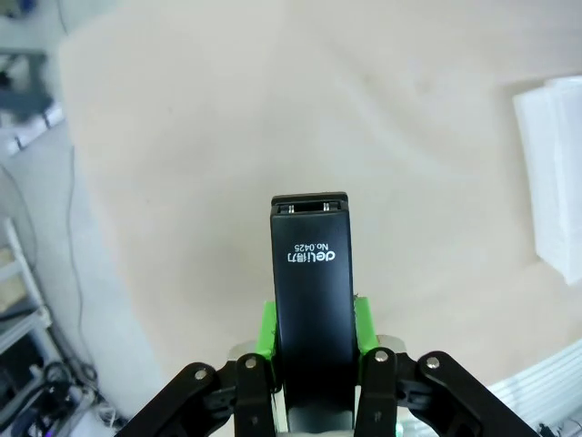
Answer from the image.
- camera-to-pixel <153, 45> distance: 283 mm
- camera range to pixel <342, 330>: 119 mm
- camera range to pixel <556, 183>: 253 mm
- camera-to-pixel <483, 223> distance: 319 mm
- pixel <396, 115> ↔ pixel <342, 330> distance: 242 mm
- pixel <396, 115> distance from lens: 295 mm
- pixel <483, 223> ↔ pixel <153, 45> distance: 397 mm
